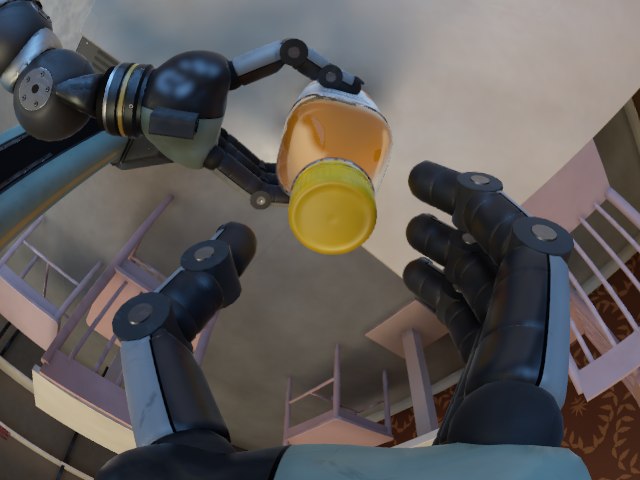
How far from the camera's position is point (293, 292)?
1.50m

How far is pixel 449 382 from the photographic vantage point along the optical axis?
1.84m

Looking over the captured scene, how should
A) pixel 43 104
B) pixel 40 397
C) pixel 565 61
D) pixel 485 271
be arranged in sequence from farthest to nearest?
pixel 40 397 > pixel 565 61 > pixel 43 104 > pixel 485 271

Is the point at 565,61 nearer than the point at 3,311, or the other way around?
the point at 565,61

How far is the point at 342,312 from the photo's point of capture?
5.125 ft

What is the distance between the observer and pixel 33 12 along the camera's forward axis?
0.14 meters

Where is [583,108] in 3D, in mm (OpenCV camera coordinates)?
(343, -171, 304)

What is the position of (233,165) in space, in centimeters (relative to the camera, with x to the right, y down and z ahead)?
(-6.4, -5.6, 23.4)

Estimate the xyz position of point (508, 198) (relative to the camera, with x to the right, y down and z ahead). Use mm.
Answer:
(56, -12, 85)

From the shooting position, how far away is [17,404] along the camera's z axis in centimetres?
152.3

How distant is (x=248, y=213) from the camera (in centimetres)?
127.7

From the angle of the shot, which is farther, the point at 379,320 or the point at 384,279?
the point at 379,320

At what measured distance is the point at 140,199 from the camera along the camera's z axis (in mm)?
1254

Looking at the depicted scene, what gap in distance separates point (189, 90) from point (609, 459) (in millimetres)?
1821

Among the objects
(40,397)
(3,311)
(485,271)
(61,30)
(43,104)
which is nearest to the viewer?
(485,271)

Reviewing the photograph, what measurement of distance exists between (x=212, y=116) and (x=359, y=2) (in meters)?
0.20

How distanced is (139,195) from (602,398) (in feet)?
7.59

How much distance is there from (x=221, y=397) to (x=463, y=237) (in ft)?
8.04

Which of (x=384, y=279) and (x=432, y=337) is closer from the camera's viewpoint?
(x=384, y=279)

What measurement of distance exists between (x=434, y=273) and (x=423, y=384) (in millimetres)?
1373

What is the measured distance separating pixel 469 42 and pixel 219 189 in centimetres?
108.8

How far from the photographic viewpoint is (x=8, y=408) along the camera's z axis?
1.44 metres

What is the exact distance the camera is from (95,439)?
44.93 inches
